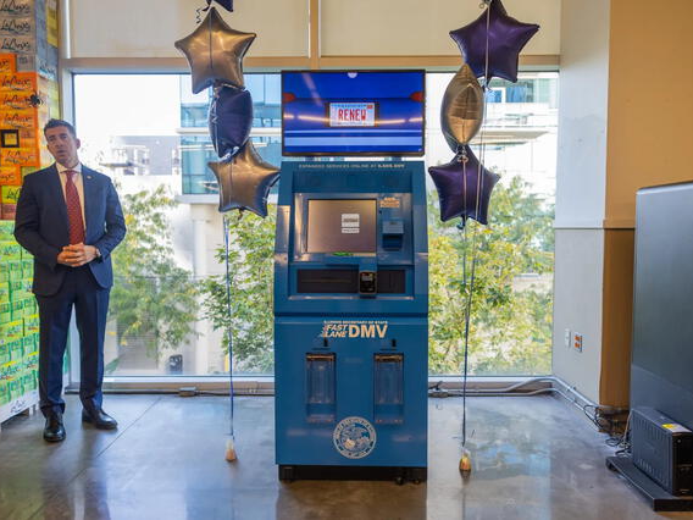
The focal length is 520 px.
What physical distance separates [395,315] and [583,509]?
1.27 m

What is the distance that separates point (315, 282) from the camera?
8.77ft

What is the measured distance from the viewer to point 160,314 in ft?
13.8

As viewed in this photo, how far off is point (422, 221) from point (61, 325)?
7.81ft

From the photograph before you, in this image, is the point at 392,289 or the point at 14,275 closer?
the point at 392,289

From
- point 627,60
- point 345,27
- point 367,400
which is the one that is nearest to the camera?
point 367,400

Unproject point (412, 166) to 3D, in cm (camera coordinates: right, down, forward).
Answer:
(36, -50, 279)

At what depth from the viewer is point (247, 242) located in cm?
415

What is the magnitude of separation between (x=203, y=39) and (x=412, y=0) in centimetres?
182

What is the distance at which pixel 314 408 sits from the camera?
2.67 m

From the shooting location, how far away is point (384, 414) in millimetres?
2657

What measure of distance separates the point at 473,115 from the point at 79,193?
248 cm

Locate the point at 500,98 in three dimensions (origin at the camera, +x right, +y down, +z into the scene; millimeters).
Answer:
(1221, -1280, 4116)

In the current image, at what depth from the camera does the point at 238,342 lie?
420 centimetres

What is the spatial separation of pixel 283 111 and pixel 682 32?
2.57m

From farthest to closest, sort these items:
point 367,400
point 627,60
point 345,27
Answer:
point 345,27, point 627,60, point 367,400

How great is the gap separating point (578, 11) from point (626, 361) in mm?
2408

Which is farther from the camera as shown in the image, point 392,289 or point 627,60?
point 627,60

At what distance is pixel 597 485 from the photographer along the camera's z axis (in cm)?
269

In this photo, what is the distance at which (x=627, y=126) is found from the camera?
3313mm

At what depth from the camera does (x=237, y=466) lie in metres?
2.89

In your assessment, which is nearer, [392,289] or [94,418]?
[392,289]

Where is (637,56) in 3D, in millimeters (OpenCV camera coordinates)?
(1830, -1278, 3282)
